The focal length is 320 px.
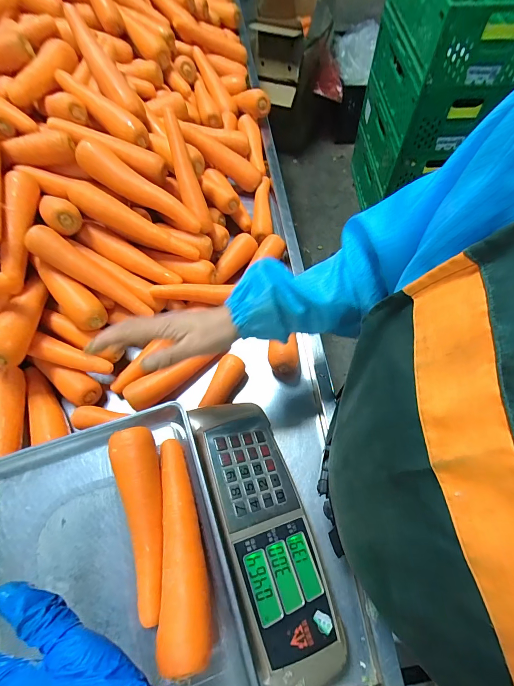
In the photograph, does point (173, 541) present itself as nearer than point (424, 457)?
No

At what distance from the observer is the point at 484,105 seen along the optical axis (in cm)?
121.4

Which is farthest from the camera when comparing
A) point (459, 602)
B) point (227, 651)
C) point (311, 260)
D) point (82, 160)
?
point (311, 260)

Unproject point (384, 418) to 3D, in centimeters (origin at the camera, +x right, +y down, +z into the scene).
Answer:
(9.5, 5.7, 22.6)

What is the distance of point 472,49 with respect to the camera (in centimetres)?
106.8

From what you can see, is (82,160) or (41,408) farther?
(82,160)

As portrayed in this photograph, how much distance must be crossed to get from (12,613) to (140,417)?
227 mm

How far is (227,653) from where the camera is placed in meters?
0.256

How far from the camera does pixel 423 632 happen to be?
0.178 m

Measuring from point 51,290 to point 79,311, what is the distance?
0.205 feet

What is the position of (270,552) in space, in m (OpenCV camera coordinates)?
(0.017, 0.253, 0.354)

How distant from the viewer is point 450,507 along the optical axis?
6.58 inches

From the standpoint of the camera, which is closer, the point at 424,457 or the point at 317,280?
the point at 424,457

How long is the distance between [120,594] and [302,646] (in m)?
0.199

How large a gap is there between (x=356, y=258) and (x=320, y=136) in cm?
211.1

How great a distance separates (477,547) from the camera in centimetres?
14.9

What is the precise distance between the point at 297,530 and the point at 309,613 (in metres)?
0.088

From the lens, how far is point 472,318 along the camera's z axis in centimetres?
18.2

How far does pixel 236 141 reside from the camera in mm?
772

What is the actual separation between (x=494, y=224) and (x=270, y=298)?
0.648 feet

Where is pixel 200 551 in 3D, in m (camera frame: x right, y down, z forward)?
(-0.054, 0.204, 0.292)

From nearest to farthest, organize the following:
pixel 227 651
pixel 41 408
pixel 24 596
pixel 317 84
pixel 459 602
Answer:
pixel 459 602, pixel 24 596, pixel 227 651, pixel 41 408, pixel 317 84

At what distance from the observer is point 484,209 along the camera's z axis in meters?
0.190
